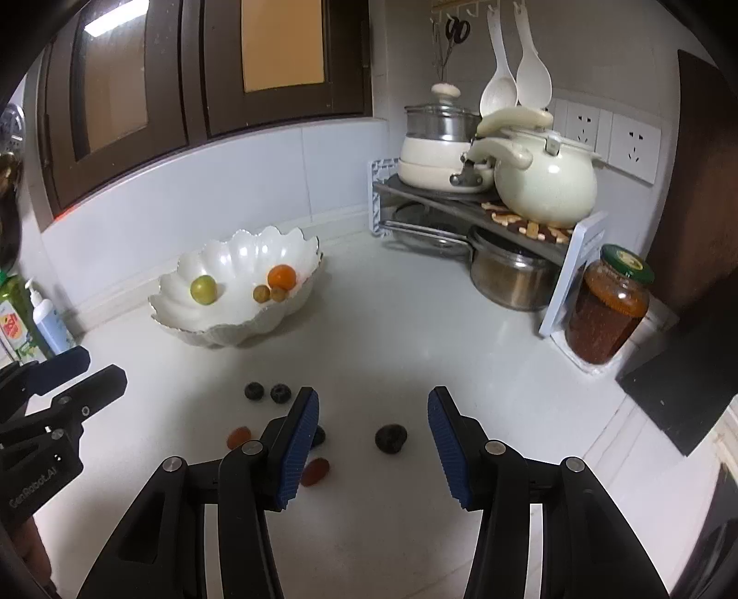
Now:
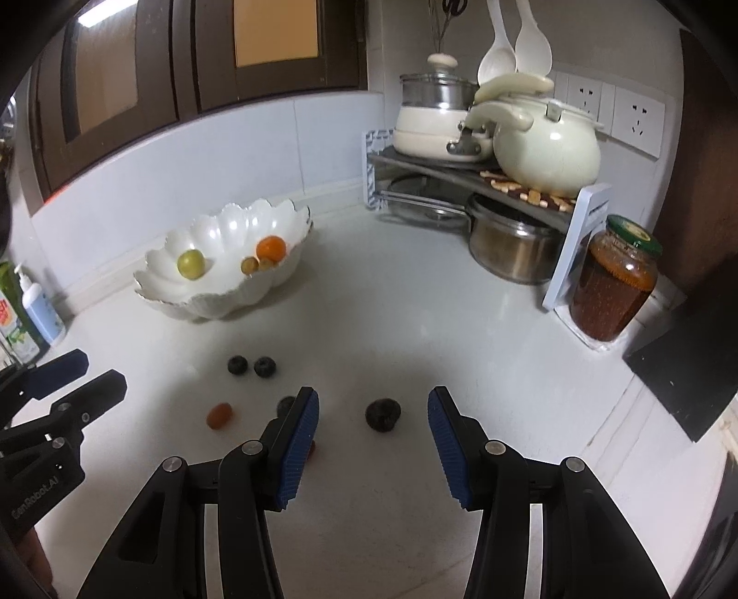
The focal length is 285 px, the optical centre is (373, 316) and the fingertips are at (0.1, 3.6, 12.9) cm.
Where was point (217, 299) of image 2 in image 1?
[234, 329]
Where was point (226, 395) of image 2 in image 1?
[244, 418]
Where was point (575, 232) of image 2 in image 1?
[571, 262]
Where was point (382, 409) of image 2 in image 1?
[390, 434]
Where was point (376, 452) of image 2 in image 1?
[384, 472]
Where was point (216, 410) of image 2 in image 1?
[235, 434]
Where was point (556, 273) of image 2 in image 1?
[552, 300]
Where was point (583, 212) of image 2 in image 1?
[579, 244]
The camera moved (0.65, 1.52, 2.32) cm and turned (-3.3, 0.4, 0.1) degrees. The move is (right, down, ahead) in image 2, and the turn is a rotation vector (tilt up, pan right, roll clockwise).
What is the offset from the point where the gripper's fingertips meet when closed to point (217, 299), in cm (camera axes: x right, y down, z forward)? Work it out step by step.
In image 1: (234, 329)
Lens distortion: too large to triangulate
Depth ≈ 27.2 cm
Right of the camera ≈ -16.6 cm
Down from the camera ≈ -1.8 cm
From the fingertips = (right, down, depth) - fingertips = (-16.6, -1.8, 27.2) - (0.1, 3.6, 12.9) = (-16.7, -5.4, 14.3) cm
Between the fingers? no
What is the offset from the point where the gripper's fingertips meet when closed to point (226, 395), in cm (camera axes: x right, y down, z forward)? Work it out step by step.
In image 1: (244, 418)
Lens distortion: too large to triangulate
Depth ≈ 25.1 cm
Right of the camera ≈ -14.7 cm
Down from the camera ≈ 7.9 cm
From the fingertips = (right, down, depth) - fingertips = (-14.7, 7.9, 25.1) - (0.1, 3.6, 12.9) = (-14.8, 4.3, 12.2) cm
Between the fingers? no
